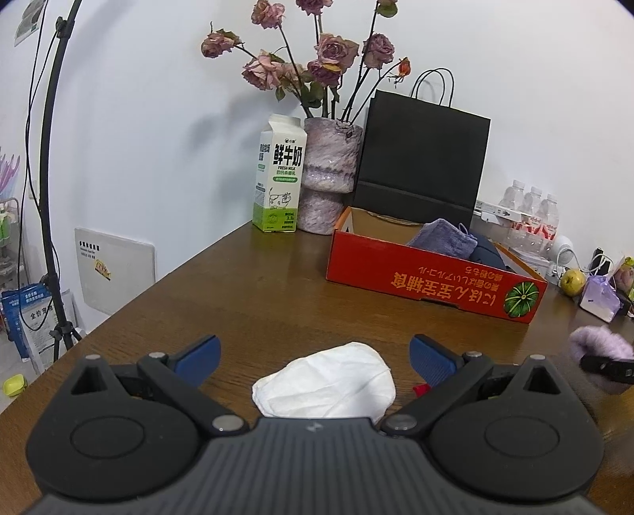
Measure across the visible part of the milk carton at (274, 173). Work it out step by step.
Actual size ≈ 9.2 cm
Opposite edges: (256, 171), (302, 176)
Size in pixels = √((302 − 256)² + (176 − 171)²) = 46 px
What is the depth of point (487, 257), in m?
0.39
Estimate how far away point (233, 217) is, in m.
0.76
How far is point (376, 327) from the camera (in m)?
0.31
